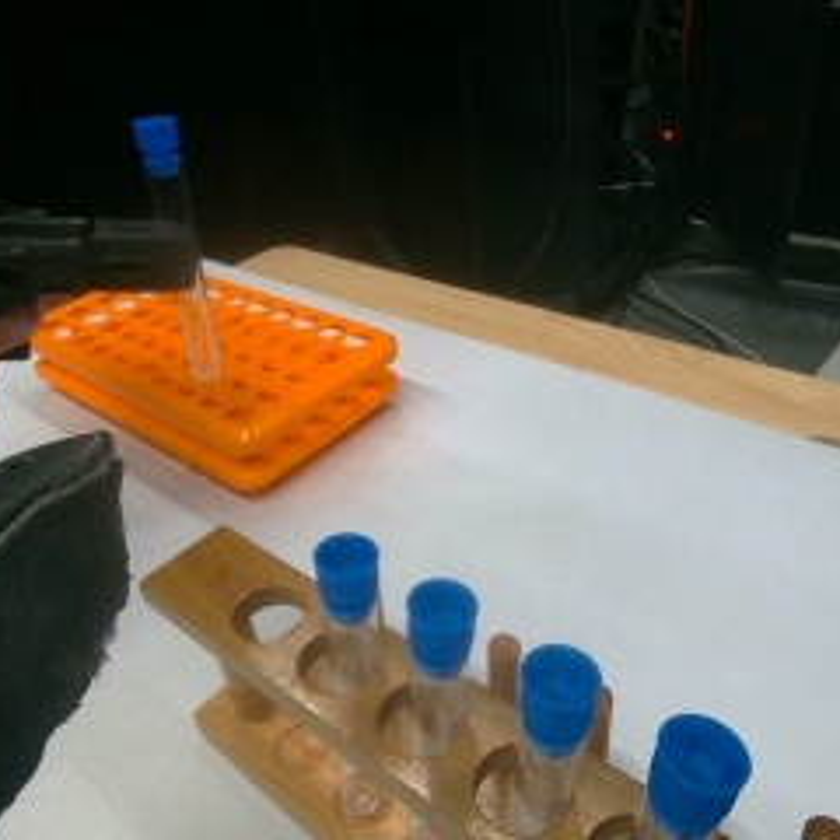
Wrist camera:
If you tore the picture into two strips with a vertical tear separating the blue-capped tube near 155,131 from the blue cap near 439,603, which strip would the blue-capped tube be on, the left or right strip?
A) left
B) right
A)

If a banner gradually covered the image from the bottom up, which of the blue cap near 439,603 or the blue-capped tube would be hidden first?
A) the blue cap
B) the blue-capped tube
A)

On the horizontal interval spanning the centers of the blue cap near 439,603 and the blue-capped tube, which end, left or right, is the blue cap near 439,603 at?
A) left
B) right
B)

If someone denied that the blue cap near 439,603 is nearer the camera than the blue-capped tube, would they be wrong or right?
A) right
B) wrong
B)

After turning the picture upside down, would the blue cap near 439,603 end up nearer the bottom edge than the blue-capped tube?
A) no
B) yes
A)

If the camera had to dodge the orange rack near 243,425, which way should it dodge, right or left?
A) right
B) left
A)

